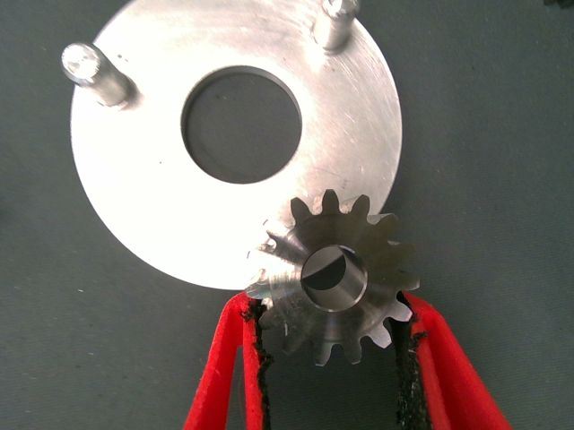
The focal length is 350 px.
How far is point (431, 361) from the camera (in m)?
0.071
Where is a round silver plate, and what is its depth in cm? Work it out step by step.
Pixel: (194, 224)
Edges: (73, 144), (400, 144)
Apparent size = 400 - 73 = 327 px
Real size: about 13.0 cm
Depth = focal length * real size / apparent size = 350 * 13.0 / 327 = 13.9 cm
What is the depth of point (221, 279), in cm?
13.8
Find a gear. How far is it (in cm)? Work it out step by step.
Pixel: (327, 313)
Edges: (283, 344), (386, 214)
Apparent size = sqrt((386 - 283)^2 + (344 - 214)^2) = 166 px
Real size: about 3.9 cm
Depth = focal length * real size / apparent size = 350 * 3.9 / 166 = 8.2 cm
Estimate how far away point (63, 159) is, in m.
0.142
